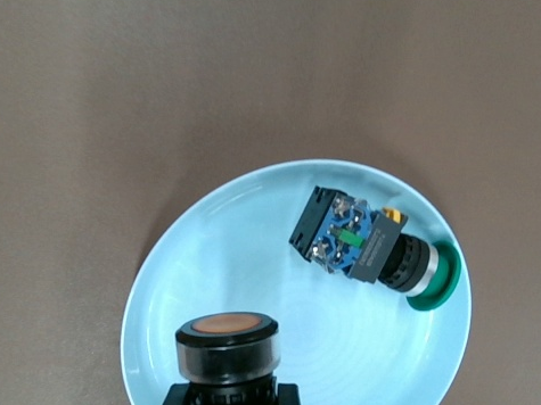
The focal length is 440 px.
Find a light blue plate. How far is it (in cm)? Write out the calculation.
Position in the image: (374, 363)
Edges: (137, 278), (468, 324)
Size in pixels = √((468 − 137)² + (324 − 278)²) = 334 px
Real size ≈ 17.7 cm
Depth = focal length × real size / size in pixels = 440 × 17.7 / 334 = 23.3 cm
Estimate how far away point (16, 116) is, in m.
0.189
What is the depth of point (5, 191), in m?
0.196
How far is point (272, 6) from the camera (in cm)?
19.8
